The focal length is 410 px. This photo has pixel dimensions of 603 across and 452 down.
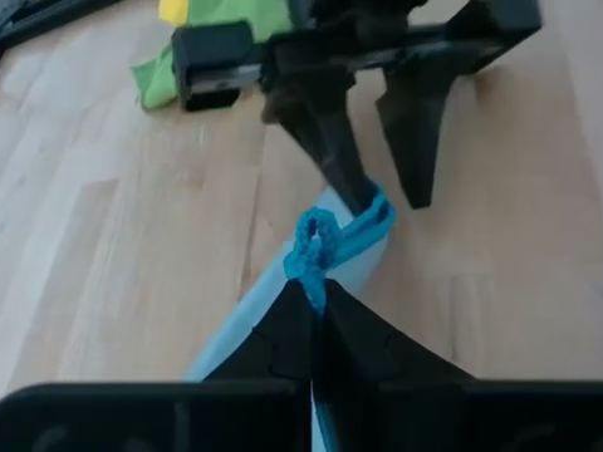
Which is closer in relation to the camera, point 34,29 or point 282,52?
point 282,52

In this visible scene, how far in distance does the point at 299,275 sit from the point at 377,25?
0.158 m

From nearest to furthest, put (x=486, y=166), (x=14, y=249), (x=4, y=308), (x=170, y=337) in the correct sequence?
(x=486, y=166) < (x=170, y=337) < (x=4, y=308) < (x=14, y=249)

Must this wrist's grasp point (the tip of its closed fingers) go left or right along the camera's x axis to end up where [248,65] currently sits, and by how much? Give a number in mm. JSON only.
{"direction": "left", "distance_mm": 29}

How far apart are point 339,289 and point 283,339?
3.2 cm

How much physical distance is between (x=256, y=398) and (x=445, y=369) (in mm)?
38

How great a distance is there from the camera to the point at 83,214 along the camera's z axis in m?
0.343

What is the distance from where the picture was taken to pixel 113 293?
0.944ft

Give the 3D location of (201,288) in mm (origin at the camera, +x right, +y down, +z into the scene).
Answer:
(-65, 40, 261)

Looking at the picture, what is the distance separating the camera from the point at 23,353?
0.294 m

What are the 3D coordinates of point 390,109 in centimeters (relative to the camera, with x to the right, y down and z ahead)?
(5.0, -6.6, 23.5)

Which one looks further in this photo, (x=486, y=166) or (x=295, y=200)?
(x=295, y=200)

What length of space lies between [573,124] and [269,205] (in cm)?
17.6

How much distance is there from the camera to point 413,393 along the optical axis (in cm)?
4.8

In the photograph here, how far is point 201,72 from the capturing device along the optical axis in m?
0.187

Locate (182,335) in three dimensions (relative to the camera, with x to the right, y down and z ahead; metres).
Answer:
(-0.075, 0.069, 0.250)

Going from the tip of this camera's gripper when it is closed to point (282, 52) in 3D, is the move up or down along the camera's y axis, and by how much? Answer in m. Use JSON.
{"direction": "up", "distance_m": 0.106}

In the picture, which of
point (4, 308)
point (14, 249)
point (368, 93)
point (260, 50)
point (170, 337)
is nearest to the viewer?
point (260, 50)

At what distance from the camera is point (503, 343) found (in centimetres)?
18.7

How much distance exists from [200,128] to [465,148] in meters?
0.206

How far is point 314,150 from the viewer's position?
0.214 meters

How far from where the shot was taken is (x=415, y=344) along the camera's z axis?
2.76 inches

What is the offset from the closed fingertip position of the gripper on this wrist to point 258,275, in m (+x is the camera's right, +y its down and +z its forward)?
(-0.030, 0.011, 0.141)

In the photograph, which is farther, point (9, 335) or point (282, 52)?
point (9, 335)

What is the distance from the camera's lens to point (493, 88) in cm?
24.9

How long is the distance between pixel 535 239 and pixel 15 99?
59.6 cm

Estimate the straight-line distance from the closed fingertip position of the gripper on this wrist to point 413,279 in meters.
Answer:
0.118
